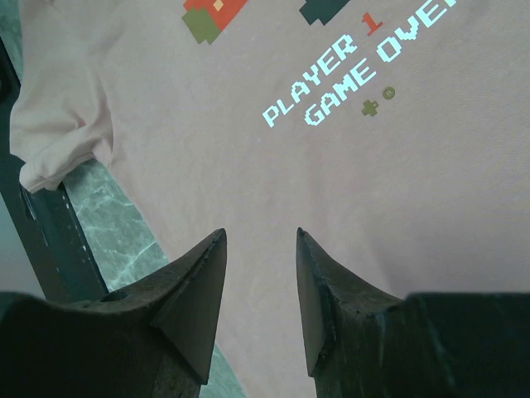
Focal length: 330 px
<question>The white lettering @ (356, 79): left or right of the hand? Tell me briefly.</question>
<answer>Right.</answer>
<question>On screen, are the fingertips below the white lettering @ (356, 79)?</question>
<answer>Yes.</answer>
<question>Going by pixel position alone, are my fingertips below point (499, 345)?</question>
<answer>No.</answer>
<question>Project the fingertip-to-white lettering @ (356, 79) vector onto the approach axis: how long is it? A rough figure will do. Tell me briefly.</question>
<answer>Still 4 inches.</answer>
